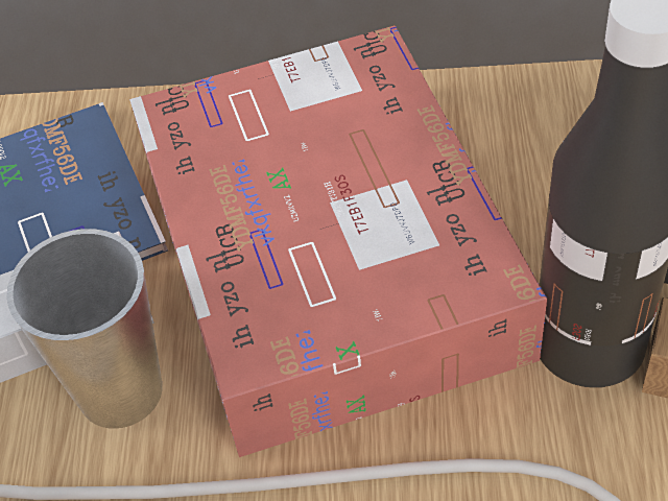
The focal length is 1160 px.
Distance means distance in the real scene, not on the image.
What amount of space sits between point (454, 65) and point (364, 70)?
0.546 m

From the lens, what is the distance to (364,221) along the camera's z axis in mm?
618

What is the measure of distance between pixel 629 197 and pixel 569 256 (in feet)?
0.169

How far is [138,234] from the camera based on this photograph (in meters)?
0.689

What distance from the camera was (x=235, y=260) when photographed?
23.93 inches

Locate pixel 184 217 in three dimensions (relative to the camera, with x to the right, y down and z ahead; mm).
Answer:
(-81, -18, 629)

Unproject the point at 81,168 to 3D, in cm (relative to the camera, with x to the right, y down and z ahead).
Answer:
(-15.8, -5.1, 72.5)

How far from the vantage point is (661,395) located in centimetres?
60.4

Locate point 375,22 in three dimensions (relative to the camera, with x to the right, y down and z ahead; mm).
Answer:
(42, -231, 1172)

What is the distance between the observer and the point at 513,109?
2.437 ft

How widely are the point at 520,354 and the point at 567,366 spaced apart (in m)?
0.025

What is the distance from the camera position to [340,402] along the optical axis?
592mm

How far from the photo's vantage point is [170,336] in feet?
2.140

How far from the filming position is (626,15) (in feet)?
1.471

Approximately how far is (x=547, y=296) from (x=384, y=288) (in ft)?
0.267

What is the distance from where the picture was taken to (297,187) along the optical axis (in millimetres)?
636

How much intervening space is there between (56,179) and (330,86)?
0.600ft
